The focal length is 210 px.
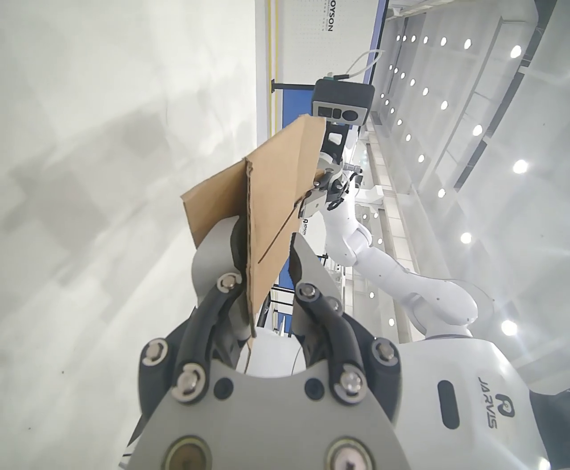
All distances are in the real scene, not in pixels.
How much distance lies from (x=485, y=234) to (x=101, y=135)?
17.470 feet

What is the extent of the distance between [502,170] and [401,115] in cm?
349.6

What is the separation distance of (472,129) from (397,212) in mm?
2473

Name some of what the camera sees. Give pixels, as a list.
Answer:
- cardboard [276, 186]

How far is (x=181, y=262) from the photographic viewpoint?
327mm

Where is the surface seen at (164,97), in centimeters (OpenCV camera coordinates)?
(-11.7, -15.3, 22.3)

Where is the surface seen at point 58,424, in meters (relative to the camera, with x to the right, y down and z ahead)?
(-0.184, 0.160, 0.158)

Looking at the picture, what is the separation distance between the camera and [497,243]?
11.281 feet

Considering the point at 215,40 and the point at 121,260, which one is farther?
the point at 215,40

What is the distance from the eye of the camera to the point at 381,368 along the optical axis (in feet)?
0.207

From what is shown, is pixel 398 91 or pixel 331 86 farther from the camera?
pixel 398 91

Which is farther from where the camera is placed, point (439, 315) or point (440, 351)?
point (439, 315)

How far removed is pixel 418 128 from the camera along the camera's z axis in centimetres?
550.5

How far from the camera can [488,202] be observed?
3.638m

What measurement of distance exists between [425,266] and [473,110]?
132.52 inches

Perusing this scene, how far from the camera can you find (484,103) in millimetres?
3684

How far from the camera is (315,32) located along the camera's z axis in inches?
82.78

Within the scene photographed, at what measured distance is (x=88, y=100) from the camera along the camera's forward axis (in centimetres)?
14.8
